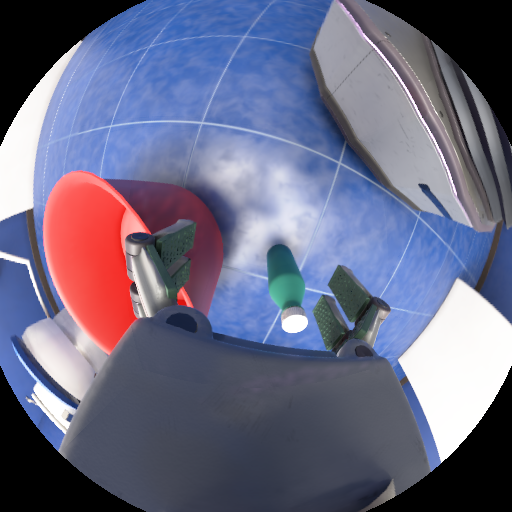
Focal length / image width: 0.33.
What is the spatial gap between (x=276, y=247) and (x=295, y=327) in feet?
0.66

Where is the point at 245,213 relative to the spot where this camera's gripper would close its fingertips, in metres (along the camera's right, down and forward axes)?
(-0.027, -0.106, 0.228)

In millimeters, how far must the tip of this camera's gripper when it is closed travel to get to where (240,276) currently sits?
295

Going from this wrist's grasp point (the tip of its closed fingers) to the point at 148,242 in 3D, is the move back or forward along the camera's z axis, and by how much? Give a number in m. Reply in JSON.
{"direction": "back", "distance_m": 0.062}

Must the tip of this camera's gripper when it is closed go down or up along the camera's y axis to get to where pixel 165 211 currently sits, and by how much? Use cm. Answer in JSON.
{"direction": "up", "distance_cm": 6.6}

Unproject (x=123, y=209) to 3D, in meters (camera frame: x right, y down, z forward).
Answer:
(-0.342, -0.120, 0.327)

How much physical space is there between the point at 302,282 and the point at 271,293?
0.05m

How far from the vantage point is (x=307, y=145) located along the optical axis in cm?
29.2

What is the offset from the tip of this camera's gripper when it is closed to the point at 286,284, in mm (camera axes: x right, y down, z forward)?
(39, 28, 106)

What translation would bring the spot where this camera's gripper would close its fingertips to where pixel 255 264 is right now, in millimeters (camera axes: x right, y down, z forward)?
(-6, 7, 275)

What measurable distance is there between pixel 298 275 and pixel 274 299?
5.2 cm

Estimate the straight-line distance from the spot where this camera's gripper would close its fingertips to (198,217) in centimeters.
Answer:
18.1

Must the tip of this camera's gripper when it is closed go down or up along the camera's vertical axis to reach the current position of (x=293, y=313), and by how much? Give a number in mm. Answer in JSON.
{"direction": "down", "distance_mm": 55}

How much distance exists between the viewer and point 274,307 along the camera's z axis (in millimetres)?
453

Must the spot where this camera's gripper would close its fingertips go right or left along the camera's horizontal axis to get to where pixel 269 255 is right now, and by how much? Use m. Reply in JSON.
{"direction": "right", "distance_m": 0.024}

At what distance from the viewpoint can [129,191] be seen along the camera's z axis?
13.6 cm

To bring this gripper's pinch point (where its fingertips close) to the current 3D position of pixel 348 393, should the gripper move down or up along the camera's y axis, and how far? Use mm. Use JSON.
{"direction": "down", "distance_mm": 19}

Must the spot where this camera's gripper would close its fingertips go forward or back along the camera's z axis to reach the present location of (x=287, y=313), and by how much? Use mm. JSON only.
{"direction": "forward", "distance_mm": 63}

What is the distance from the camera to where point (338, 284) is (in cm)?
11.4

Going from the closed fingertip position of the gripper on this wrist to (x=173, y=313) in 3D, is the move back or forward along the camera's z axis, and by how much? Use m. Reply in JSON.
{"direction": "back", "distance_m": 0.090}
